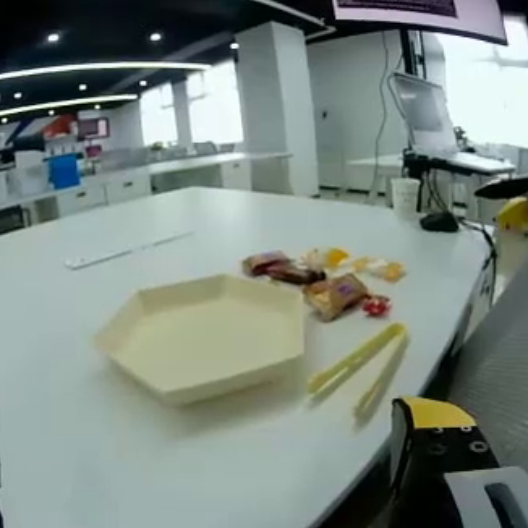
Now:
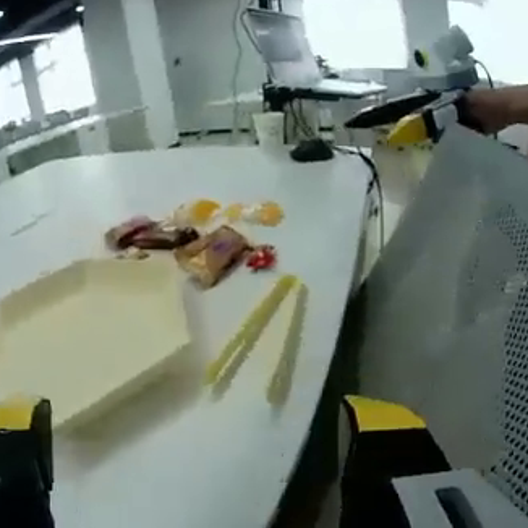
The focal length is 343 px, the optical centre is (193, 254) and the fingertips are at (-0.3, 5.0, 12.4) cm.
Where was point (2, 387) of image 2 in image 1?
[130, 361]
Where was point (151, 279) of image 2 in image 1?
[280, 301]
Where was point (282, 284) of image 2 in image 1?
[390, 330]
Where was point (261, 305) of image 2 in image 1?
[368, 342]
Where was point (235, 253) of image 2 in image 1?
[355, 298]
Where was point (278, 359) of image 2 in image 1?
[371, 386]
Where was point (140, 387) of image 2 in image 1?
[251, 383]
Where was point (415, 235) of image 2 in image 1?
[510, 307]
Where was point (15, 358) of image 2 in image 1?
[149, 340]
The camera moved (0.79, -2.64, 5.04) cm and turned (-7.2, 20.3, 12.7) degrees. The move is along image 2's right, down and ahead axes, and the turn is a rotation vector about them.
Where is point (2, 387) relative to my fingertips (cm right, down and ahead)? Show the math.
Same point in image 1: (130, 361)
Lens distortion: too large to triangulate
Depth: about 24.5 cm
Right of the camera: about -16.4 cm
Down from the camera: about 11.5 cm
Offset = (right, down, depth) - fingertips = (-16.4, 11.5, 24.5) - (-0.3, 5.0, 12.4) = (-16.1, 6.5, 12.1) cm
Would closing now pinch that exact spot? no
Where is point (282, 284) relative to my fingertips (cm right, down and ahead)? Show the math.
Same point in image 1: (390, 330)
Lens distortion: too large to triangulate
Depth: about 31.2 cm
Right of the camera: about 8.3 cm
Down from the camera: about 2.8 cm
Offset = (right, down, depth) - fingertips = (8.3, 2.8, 31.2) - (-0.3, 5.0, 12.4) = (8.6, -2.2, 18.8) cm
Would closing now pinch that exact spot? no
